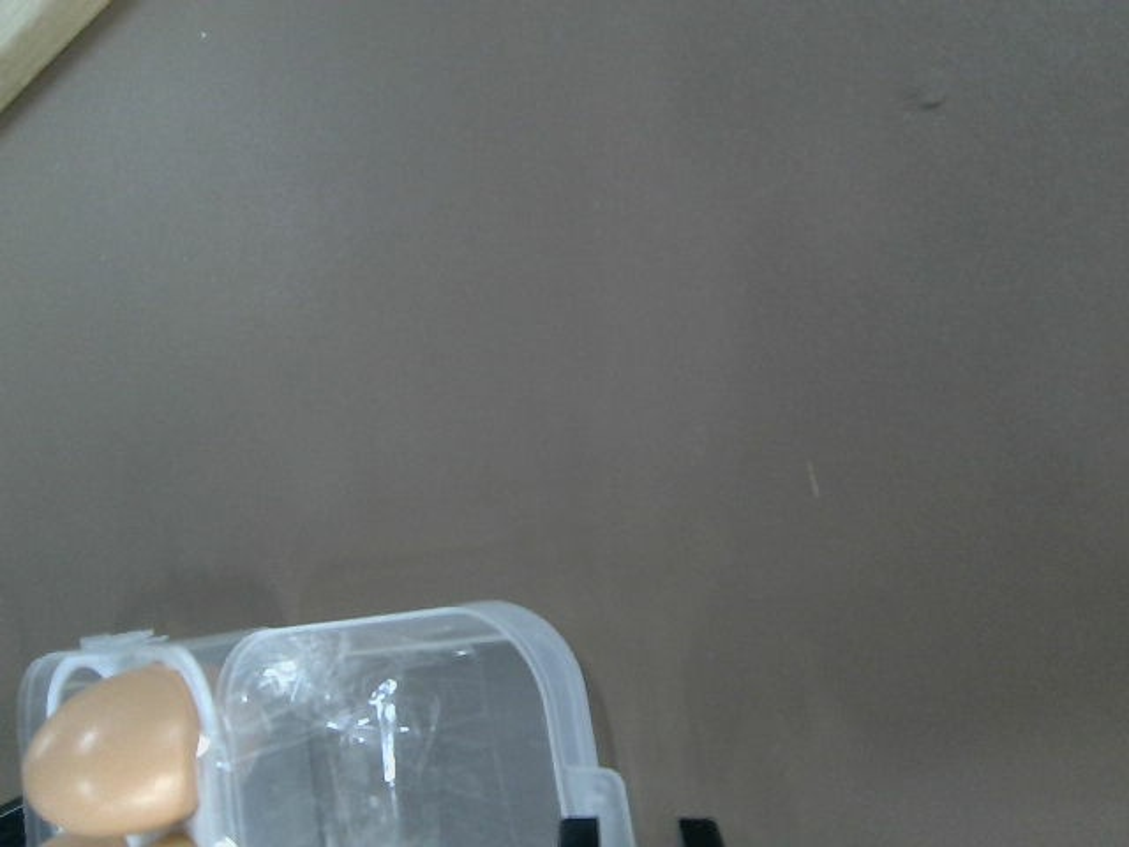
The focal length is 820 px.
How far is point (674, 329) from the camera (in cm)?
18.0
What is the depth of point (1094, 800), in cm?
13.6
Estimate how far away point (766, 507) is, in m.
0.17
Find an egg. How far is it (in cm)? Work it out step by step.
Location: (112, 759)
Opposite edges: (29, 750), (196, 750)
Size in pixels = 196 - 29 = 167 px
Real size: about 4.3 cm
Distance = focal length * real size / size in pixels = 820 * 4.3 / 167 = 21.1 cm
